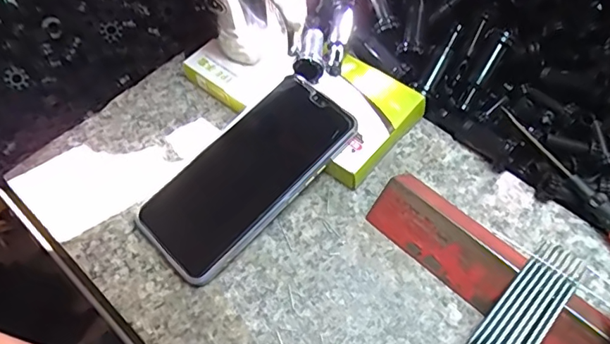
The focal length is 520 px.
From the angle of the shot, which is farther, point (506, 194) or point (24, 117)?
point (24, 117)

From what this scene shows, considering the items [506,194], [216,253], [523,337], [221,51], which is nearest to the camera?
[523,337]

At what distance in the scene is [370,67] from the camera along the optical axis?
16.19 inches

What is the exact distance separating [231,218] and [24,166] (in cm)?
17.9

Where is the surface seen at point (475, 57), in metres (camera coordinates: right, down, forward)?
(0.133, -0.089, 0.402)

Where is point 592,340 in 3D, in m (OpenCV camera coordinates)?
(0.161, 0.095, 0.290)

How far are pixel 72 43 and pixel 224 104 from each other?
0.539 ft

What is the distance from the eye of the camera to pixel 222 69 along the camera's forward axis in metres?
0.420

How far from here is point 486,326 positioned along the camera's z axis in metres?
0.295

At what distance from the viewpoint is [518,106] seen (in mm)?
407

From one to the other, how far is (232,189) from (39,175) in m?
0.161

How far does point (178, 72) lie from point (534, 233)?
1.008 ft

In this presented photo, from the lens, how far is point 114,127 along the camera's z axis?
0.416 m

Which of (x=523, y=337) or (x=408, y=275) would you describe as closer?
(x=523, y=337)

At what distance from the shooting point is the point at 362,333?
1.048 ft

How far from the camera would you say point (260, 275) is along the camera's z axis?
0.341m

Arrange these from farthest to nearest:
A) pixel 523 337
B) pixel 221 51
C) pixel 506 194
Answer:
1. pixel 221 51
2. pixel 506 194
3. pixel 523 337

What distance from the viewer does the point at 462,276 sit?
12.77 inches

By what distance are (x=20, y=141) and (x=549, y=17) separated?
17.20 inches

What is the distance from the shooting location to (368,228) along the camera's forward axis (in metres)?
0.358

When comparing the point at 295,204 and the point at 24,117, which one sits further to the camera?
the point at 24,117

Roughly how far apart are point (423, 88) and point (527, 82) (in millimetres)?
86

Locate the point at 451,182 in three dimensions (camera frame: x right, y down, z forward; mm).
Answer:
(106, 8, 376)
